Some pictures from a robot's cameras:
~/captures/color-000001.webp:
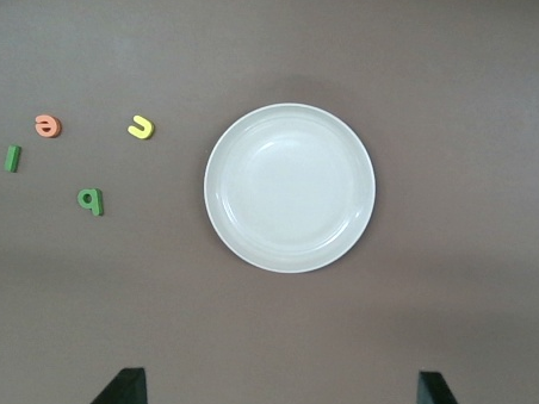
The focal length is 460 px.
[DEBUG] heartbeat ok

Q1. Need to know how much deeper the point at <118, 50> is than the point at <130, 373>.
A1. Roughly 41.3 cm.

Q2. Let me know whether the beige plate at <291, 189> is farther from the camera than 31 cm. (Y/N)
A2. Y

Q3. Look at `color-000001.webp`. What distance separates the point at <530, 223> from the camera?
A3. About 54.1 cm from the camera.

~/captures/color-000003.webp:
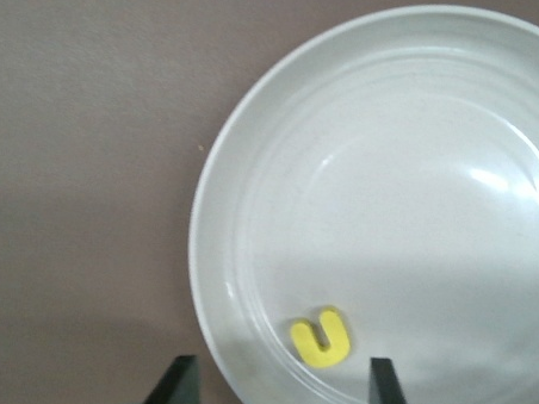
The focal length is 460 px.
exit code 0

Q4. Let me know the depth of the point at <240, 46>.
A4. It's roughly 21.1 cm from the lens.

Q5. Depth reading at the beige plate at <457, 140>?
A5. It's about 19.5 cm away.

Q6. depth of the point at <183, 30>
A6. Maybe 21.3 cm.

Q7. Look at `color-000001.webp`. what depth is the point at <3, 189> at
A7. 59.4 cm.

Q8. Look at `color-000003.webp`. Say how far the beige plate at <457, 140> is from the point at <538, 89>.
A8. ~3.9 cm

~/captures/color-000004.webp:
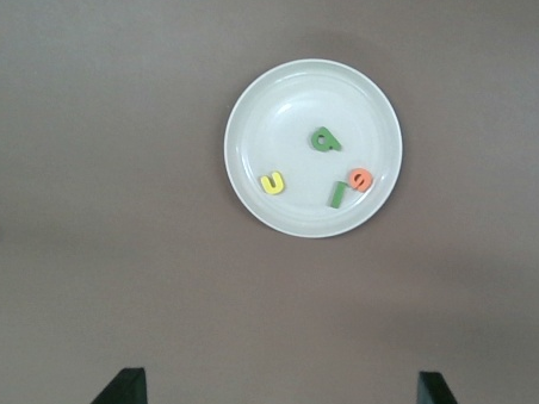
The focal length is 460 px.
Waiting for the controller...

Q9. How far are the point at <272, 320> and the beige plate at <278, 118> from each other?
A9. Somewhere around 25.0 cm.

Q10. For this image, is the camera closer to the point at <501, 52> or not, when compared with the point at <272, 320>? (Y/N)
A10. Y

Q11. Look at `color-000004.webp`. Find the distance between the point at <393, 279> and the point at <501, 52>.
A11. Close to 29.2 cm.

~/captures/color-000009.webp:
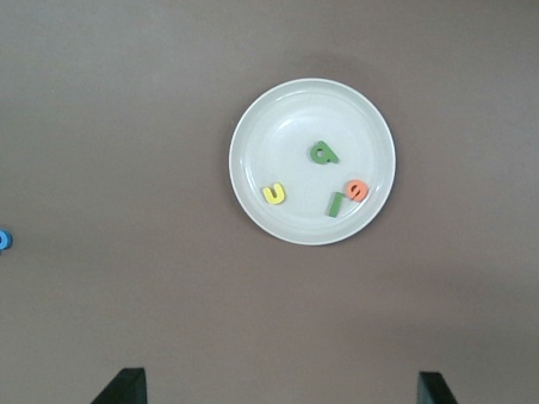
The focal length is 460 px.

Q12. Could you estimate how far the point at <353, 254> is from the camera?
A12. It's about 58.5 cm away.

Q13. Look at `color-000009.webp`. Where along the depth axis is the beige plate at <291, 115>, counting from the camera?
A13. That's 56.2 cm.

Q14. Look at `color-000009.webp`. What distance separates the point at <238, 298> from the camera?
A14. Looks like 61.0 cm.

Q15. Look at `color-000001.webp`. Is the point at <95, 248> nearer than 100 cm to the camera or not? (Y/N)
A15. Y

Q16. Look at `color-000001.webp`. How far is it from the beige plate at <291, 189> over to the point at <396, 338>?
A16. roughly 23.6 cm

